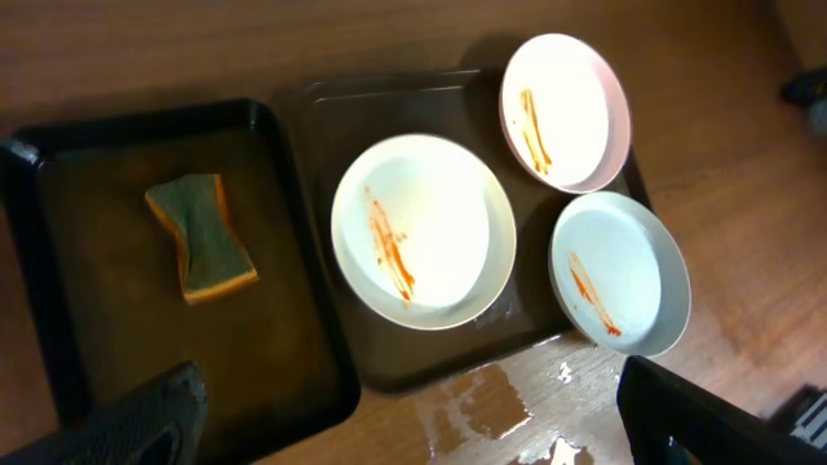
If the left side of the image is trimmed away right up to the gripper, is the sponge removed? Answer: yes
Is 'go left' good advice for getting the gripper to the sponge, judging by the camera view? Answer: yes
